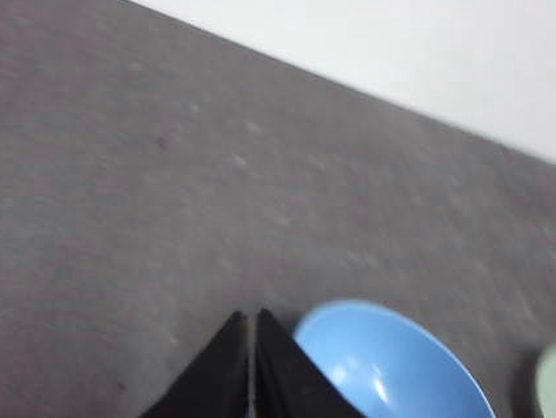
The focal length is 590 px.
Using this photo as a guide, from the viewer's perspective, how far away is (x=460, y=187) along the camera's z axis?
710 millimetres

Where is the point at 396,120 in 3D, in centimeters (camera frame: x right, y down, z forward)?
(15.4, -11.5, 77.8)

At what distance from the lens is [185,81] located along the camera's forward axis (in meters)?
0.614

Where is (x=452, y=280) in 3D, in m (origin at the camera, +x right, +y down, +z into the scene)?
(0.160, 0.065, 0.556)

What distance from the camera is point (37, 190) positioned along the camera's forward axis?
41.1cm

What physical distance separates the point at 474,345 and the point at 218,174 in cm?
25.6

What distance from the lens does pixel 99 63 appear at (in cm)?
56.7

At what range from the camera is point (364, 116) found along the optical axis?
74.2 centimetres

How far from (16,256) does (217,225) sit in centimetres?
15.6

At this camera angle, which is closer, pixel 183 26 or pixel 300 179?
pixel 300 179

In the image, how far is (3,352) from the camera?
316 millimetres

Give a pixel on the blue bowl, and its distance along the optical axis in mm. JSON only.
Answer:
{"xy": [406, 395], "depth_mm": 390}

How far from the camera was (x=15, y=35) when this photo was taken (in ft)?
1.769

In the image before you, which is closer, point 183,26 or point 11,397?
point 11,397

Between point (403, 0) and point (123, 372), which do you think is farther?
point (403, 0)

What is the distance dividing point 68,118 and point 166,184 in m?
0.101

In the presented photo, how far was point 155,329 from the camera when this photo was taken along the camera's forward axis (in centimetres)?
37.0

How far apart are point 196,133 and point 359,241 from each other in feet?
0.590
